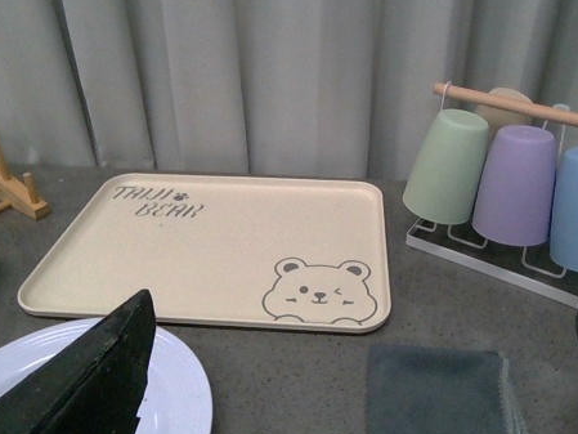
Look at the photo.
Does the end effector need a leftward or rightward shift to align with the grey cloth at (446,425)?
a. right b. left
a.

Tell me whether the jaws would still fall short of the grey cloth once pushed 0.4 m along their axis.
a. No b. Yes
a.

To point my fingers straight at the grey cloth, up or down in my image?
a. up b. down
b.

